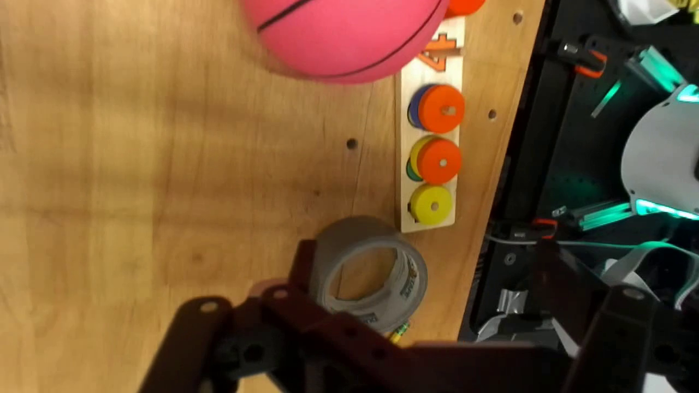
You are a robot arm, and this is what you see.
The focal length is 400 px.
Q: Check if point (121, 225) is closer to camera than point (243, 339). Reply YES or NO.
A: NO
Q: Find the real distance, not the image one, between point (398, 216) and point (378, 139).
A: 7.0 centimeters
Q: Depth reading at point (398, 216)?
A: 34.8 centimeters
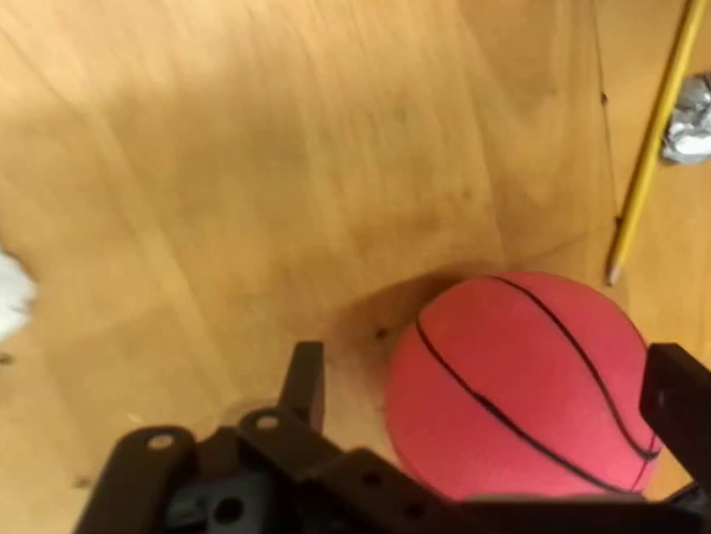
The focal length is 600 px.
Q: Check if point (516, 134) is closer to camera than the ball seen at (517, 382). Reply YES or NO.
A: NO
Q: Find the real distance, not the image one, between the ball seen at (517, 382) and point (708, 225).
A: 22.9 centimeters
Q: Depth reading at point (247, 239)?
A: 26.4 centimeters
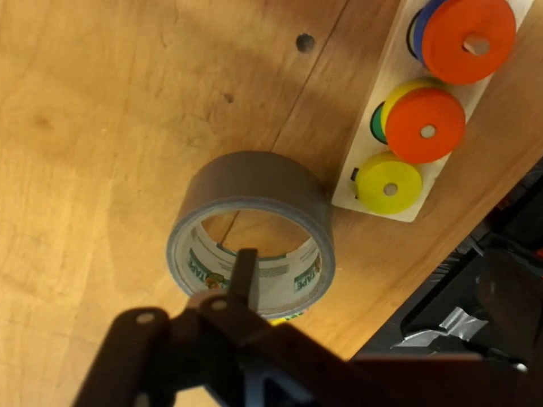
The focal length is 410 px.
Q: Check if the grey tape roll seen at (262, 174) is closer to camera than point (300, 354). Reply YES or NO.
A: NO
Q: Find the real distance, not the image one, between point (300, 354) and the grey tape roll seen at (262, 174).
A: 14.0 centimeters
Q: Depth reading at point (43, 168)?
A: 25.5 centimeters
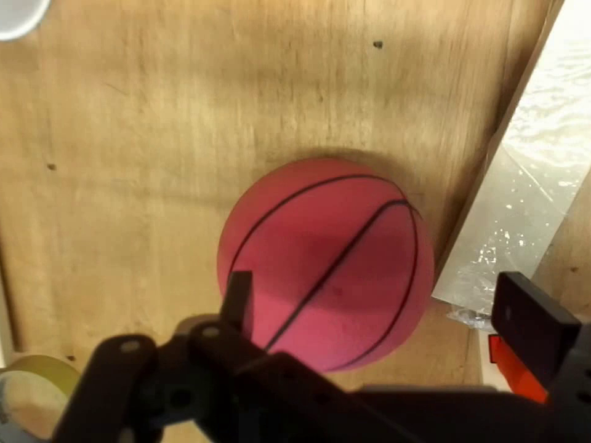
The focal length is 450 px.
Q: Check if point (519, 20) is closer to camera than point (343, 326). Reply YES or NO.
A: NO
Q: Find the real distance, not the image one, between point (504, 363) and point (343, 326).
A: 13.1 centimeters
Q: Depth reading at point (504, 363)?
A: 28.1 centimeters
